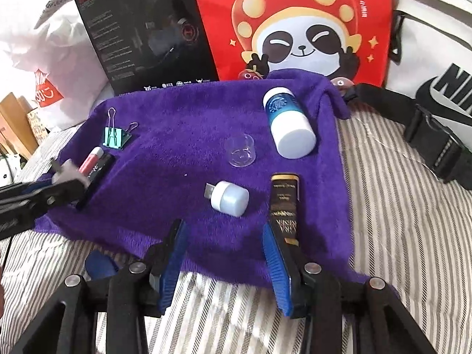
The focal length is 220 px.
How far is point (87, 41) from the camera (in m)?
0.288
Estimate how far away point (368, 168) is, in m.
0.176
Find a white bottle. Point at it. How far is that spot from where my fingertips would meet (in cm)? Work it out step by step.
Where the fingertips would meet: at (227, 230), depth ≈ 12.9 cm
White bottle: at (293, 135), depth ≈ 17.6 cm
Ahead = object depth − fingertip depth = 17.6 − 12.9 = 4.7 cm
Right of the fingertips ≈ 5.5 cm
Down from the fingertips ≈ -6.5 cm
Distance = √(ahead² + right² + down²) = √(4.7² + 5.5² + (-6.5)²) = 9.7 cm
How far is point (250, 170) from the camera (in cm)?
20.0
